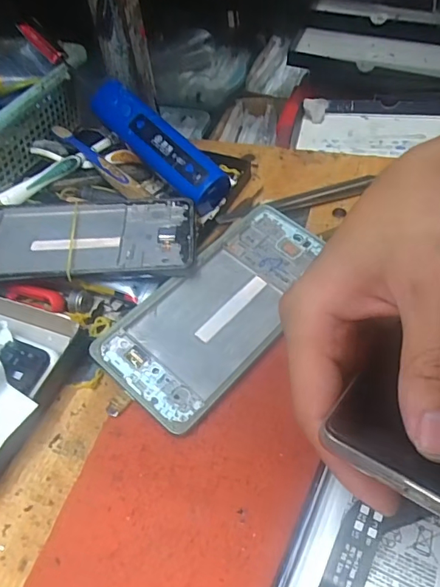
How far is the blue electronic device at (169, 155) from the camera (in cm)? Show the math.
Edges: (98, 87), (221, 202)
Physical size: about 13.1 cm
Apparent size = sqrt((221 - 98)^2 + (202 - 87)^2) = 168 px
Focal length: about 460 px
Depth = focal length * physical size / apparent size = 460 * 13.1 / 168 = 35.9 cm
